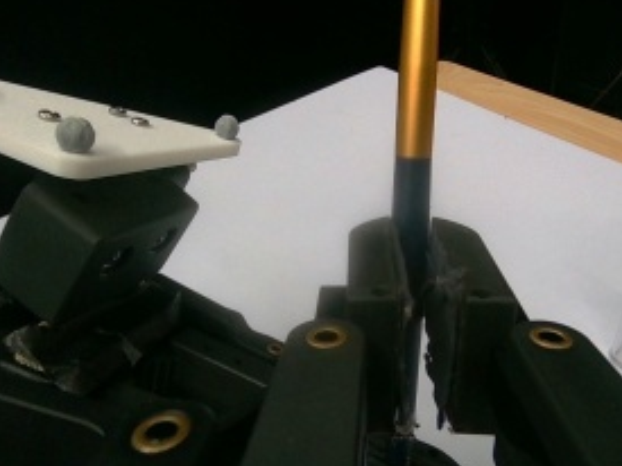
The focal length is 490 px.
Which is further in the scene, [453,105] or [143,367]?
[453,105]

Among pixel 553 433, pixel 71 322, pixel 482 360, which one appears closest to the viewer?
pixel 553 433

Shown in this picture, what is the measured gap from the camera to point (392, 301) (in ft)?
0.248

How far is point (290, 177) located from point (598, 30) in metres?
1.292

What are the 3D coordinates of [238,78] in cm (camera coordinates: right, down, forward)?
(-15.7, -34.4, 111.5)

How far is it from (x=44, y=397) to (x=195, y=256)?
0.882 ft

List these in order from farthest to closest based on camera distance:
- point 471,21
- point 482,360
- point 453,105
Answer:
1. point 471,21
2. point 453,105
3. point 482,360

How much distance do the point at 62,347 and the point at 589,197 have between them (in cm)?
35.5

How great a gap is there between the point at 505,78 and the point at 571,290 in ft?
4.426

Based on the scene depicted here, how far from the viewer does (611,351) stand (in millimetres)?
247

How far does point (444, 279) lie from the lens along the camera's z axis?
0.083m

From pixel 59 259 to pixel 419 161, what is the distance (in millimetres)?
84

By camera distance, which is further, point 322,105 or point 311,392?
point 322,105

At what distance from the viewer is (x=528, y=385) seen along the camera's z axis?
0.062 meters

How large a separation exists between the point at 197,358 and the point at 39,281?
4.7 cm

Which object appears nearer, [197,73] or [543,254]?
[543,254]

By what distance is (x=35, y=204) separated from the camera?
4.56 inches

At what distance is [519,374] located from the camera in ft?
0.213

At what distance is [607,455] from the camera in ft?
0.157

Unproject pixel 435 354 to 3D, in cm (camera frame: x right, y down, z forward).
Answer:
(2.2, 2.1, 8.5)

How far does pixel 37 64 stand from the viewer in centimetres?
86.3

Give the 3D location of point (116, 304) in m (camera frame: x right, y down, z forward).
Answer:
(-0.055, 0.020, 0.145)

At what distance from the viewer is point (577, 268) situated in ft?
0.988
